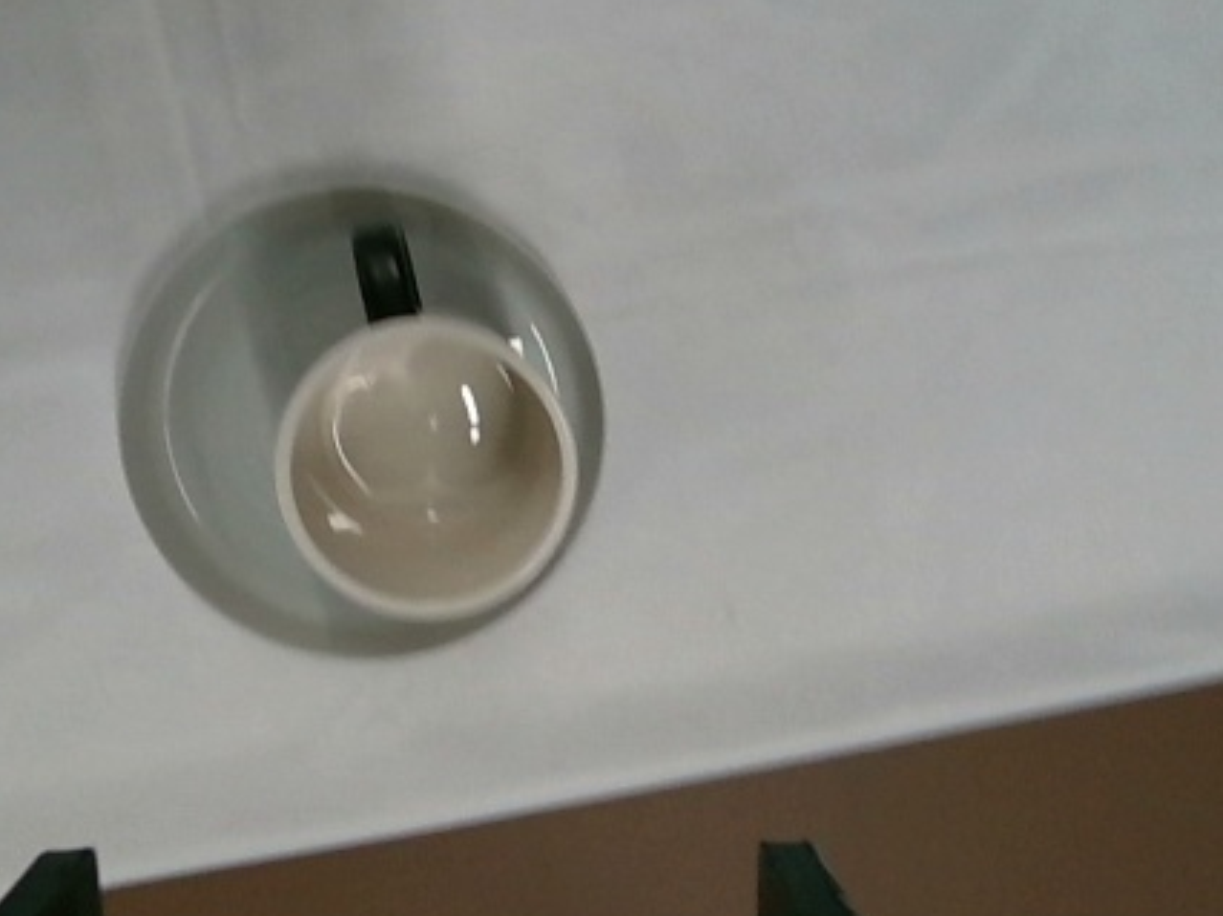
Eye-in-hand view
**How far away does the mug sit from the point where this was shot in inches?**
17.2 inches

**the mug, width
I need it in inches.**
4.1 inches

